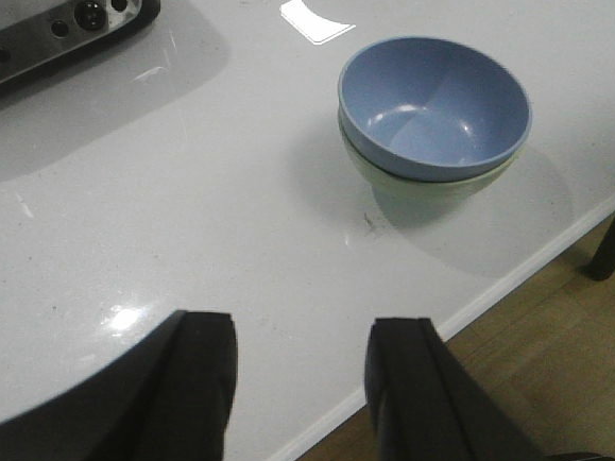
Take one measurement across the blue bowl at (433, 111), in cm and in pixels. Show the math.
Physical span ~ 13.1 cm
Opposite edges: (340, 109), (530, 109)
Span in pixels = 530 - 340 = 190 px
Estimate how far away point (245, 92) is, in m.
0.48
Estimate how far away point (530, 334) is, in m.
1.13
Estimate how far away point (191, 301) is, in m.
0.37
